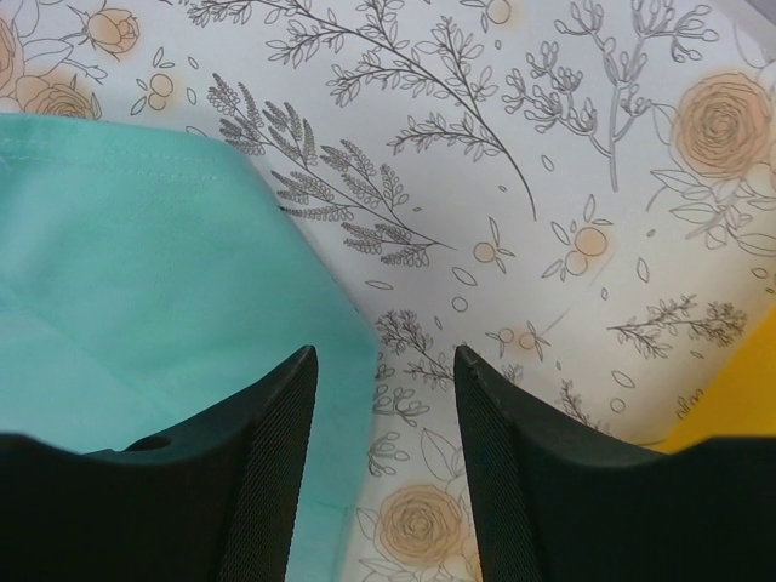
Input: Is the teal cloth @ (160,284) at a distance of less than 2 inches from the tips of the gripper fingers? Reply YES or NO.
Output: NO
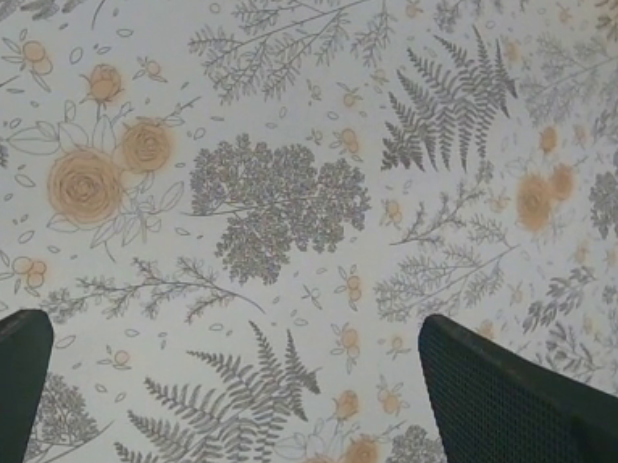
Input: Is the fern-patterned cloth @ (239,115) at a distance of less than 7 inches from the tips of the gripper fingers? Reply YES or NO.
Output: NO
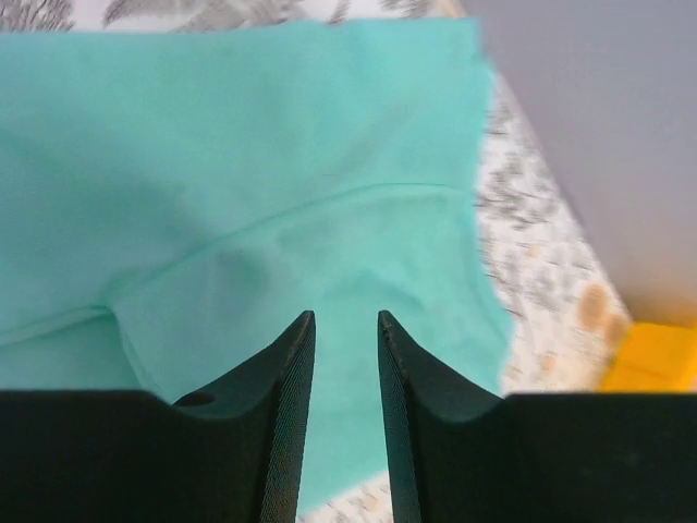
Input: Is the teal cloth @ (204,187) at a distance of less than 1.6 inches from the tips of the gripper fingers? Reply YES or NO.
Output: NO
